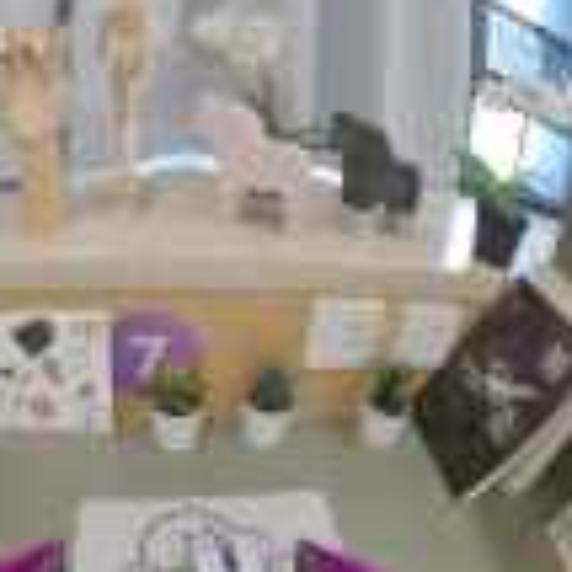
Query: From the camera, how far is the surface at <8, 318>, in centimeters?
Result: Close to 43.5 centimeters.
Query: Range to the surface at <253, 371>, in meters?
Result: 0.544 meters from the camera.
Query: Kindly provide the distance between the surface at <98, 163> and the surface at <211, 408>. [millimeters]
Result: About 443 millimeters apart.
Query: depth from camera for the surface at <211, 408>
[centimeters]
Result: The camera is 55.7 centimeters from the surface at <211, 408>.
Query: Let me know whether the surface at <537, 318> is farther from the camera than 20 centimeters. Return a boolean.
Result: True
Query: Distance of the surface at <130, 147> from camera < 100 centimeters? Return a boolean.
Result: True
